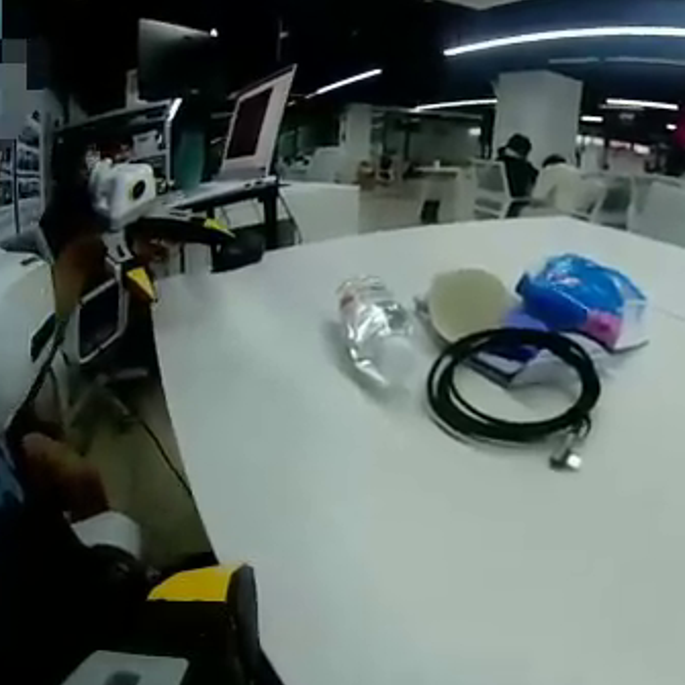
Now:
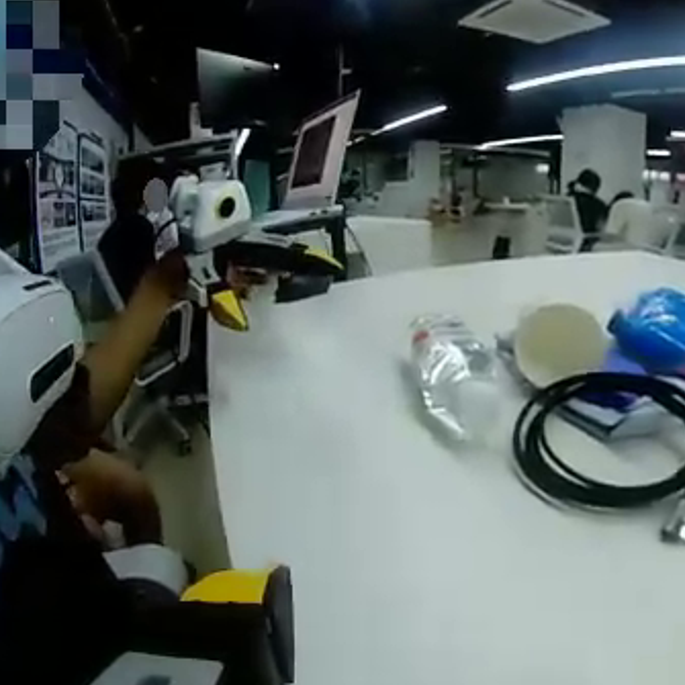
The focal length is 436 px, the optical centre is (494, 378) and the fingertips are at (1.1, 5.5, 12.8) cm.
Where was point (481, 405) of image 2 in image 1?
[400, 358]
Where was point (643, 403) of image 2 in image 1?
[542, 355]
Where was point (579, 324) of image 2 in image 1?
[488, 286]
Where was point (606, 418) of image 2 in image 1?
[508, 367]
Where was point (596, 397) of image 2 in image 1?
[501, 350]
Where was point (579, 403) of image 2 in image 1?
[486, 355]
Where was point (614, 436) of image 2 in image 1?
[514, 382]
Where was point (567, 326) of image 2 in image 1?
[477, 287]
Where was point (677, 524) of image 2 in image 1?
[565, 454]
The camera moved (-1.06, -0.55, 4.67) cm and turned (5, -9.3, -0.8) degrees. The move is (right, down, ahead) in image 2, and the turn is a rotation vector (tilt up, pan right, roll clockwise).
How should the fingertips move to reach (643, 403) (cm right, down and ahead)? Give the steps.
In image 1: (542, 355)
Lens distortion: too large to triangulate
Depth by eye: about 32.0 cm
Right of the camera: about 11.3 cm
Down from the camera: about 2.0 cm
From the fingertips = (right, down, depth) - fingertips = (11.3, 2.0, 32.0) - (1.1, 5.5, 12.8) = (10.2, -3.5, 19.2) cm
Would closing now pinch that exact spot? no
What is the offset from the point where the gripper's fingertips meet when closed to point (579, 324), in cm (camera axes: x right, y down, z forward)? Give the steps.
In image 1: (488, 286)
Lens distortion: too large to triangulate
Depth by eye: about 32.4 cm
Right of the camera = (x - centre x) * depth / focal length = (579 - 494) * 32.4 / 436 = 6.3 cm
Down from the camera = (y - centre y) * depth / focal length = (324 - 378) * 32.4 / 436 = -4.0 cm
From the fingertips = (right, down, depth) - fingertips = (6.3, -4.0, 32.4) - (1.1, 5.5, 12.8) = (5.2, -9.5, 19.6) cm
Would closing now pinch that exact spot? no
